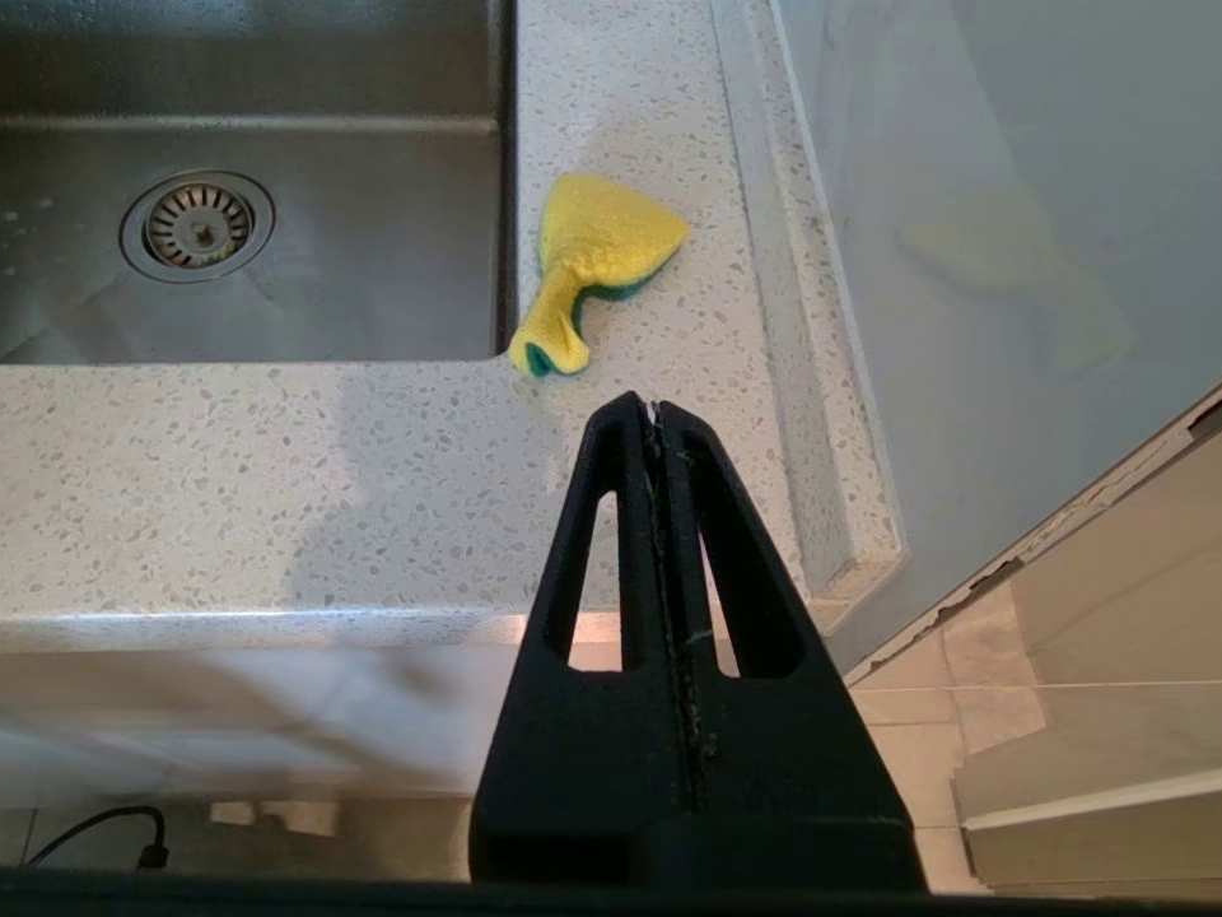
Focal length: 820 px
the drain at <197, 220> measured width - 4.6 inches
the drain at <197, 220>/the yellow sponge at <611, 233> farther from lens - the drain
